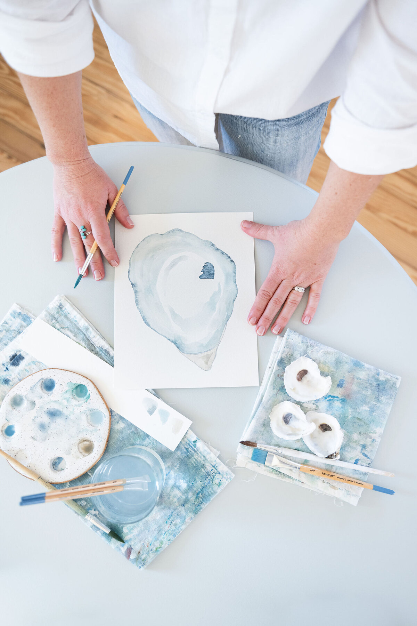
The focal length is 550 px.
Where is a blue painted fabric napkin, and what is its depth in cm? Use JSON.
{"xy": [342, 401], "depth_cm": 75.4}
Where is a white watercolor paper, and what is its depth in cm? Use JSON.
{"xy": [104, 382], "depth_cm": 75.8}
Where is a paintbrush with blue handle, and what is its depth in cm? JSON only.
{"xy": [107, 219], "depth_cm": 80.1}
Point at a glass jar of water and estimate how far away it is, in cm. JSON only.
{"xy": [132, 491], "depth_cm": 71.5}
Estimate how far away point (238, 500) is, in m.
0.724
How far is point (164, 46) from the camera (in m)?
0.683
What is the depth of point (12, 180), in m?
0.830
